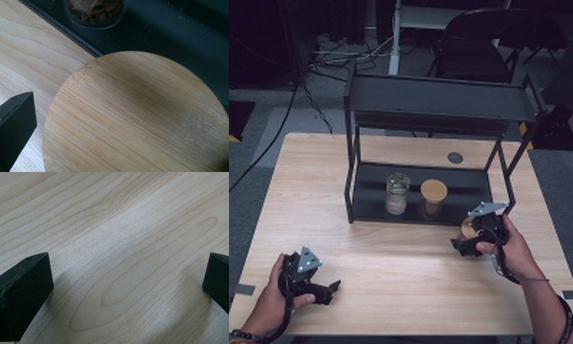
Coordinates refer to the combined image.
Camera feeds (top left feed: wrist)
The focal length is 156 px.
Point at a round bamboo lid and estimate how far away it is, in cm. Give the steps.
Location: (141, 114)
Endpoints: (48, 111), (225, 111)
Apparent size = 225 - 48 = 177 px
Physical size ≈ 6.5 cm
Distance from the camera = focal length * physical size / apparent size = 156 * 6.5 / 177 = 5.7 cm
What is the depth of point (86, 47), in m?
0.144
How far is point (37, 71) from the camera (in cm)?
15.5
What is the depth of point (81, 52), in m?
0.163
